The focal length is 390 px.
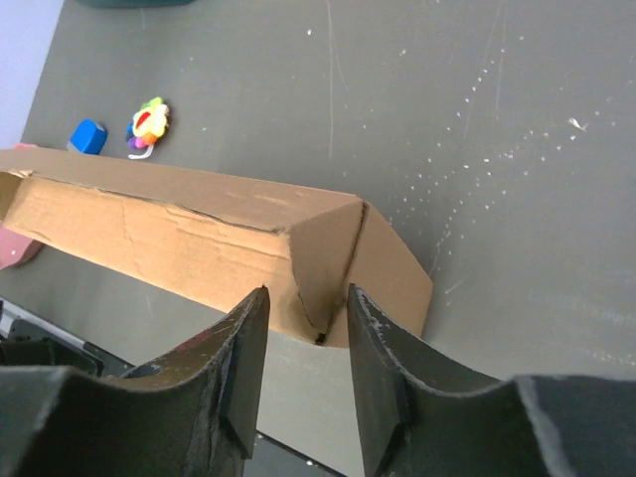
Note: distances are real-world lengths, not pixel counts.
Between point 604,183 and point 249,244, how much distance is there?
0.260m

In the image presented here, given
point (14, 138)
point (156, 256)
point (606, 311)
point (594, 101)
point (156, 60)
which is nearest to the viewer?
point (156, 256)

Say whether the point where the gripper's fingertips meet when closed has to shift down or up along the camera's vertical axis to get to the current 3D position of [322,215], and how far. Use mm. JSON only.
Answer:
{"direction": "up", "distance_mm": 30}

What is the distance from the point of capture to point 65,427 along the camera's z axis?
32 mm

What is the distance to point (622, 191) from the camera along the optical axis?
0.880 ft

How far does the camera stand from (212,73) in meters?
0.468

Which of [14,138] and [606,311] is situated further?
[14,138]

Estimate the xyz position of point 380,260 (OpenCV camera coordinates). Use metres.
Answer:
(0.030, 0.009, 0.190)

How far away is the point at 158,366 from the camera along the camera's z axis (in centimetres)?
7.8

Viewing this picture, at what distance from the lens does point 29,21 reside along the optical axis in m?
0.648

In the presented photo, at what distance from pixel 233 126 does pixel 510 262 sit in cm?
31.7

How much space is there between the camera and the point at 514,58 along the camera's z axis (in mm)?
316

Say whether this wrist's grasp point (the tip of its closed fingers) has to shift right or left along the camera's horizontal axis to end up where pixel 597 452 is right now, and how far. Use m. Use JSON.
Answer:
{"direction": "right", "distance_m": 0.025}

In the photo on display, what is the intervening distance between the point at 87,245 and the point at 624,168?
353 mm

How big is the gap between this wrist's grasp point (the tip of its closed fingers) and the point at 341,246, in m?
0.024

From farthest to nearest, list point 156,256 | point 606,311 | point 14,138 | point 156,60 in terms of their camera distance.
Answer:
point 14,138 > point 156,60 > point 606,311 > point 156,256

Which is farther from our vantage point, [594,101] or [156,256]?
[594,101]

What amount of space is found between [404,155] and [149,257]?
0.773 ft

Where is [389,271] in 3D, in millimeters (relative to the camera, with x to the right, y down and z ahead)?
(37, 16, 205)

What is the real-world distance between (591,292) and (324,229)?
22.5 centimetres

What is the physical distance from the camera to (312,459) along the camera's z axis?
0.332m

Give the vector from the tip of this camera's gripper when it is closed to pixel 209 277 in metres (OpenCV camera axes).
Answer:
(-0.045, -0.004, 0.024)

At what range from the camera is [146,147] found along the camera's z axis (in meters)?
0.493

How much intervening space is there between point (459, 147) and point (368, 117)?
9.1 centimetres

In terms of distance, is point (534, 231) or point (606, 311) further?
point (534, 231)

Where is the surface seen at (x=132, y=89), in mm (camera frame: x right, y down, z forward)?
(-255, -209, 531)

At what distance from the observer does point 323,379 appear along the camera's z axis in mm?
341
